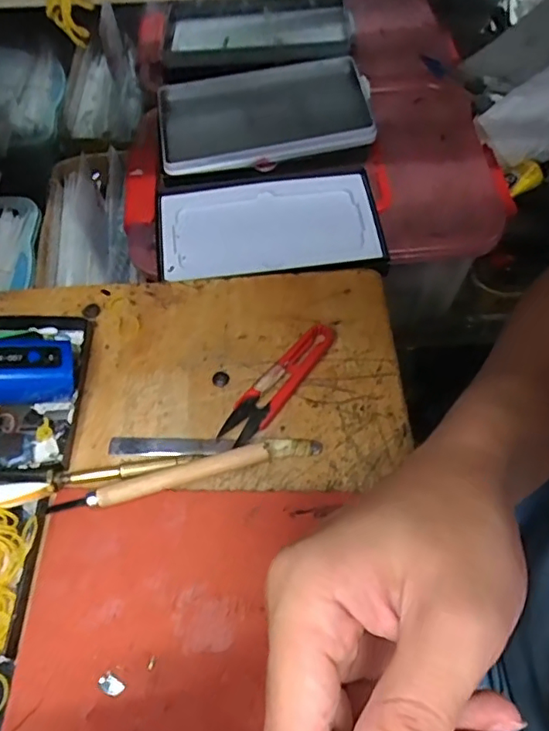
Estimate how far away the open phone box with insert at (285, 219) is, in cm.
45.7
